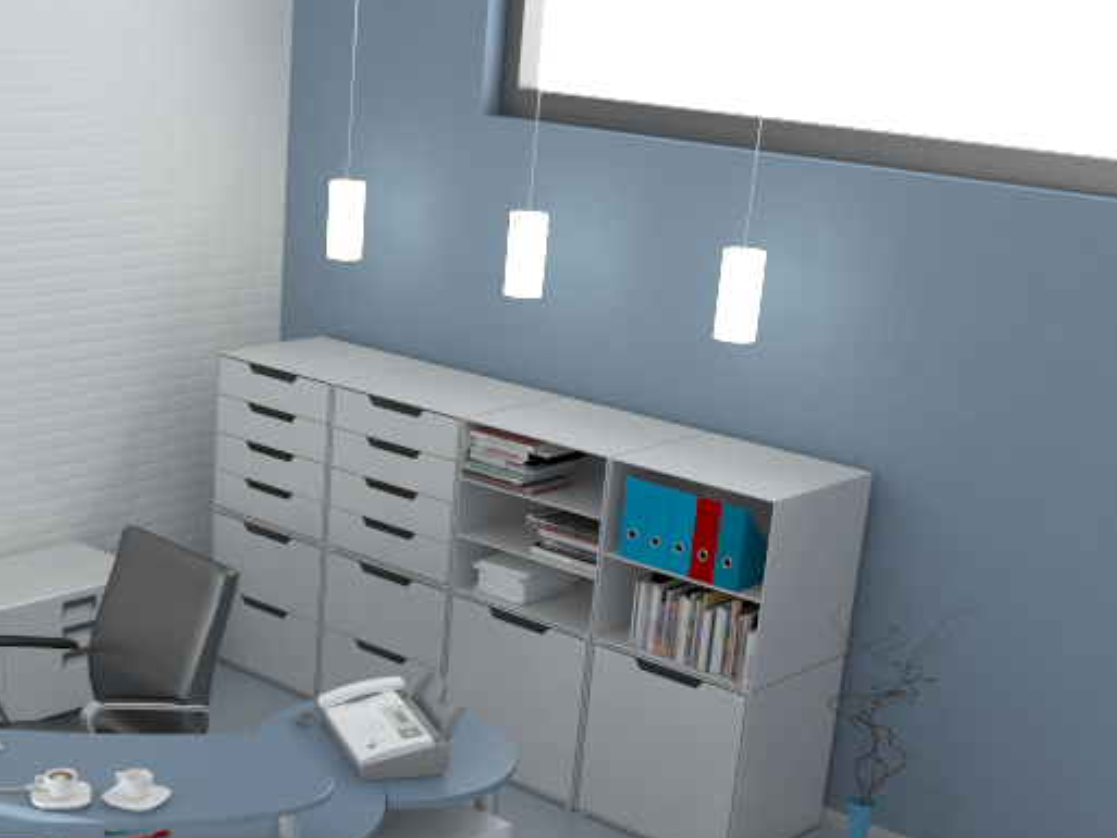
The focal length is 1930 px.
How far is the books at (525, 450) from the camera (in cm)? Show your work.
Endpoints: (469, 434), (581, 458)
Actual size: about 36.1 cm
Size in the image = sqrt((581 - 469)^2 + (458 - 434)^2) = 115 px
Depth = focal length * actual size / size in the image = 1930 * 36.1 / 115 = 605.9 cm
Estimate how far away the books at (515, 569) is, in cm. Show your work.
Endpoints: (474, 567), (567, 573)
Actual size: about 30.2 cm
Size in the image = sqrt((567 - 474)^2 + (573 - 567)^2) = 93 px
Depth = focal length * actual size / size in the image = 1930 * 30.2 / 93 = 626.7 cm
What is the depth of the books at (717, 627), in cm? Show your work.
Endpoints: (721, 592), (712, 673)
Actual size: about 24.0 cm
Size in the image = sqrt((721 - 712)^2 + (673 - 592)^2) = 81 px
Depth = focal length * actual size / size in the image = 1930 * 24.0 / 81 = 571.9 cm
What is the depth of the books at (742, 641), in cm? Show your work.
Endpoints: (745, 599), (737, 680)
Actual size: about 23.7 cm
Size in the image = sqrt((745 - 737)^2 + (680 - 599)^2) = 81 px
Depth = focal length * actual size / size in the image = 1930 * 23.7 / 81 = 564.7 cm
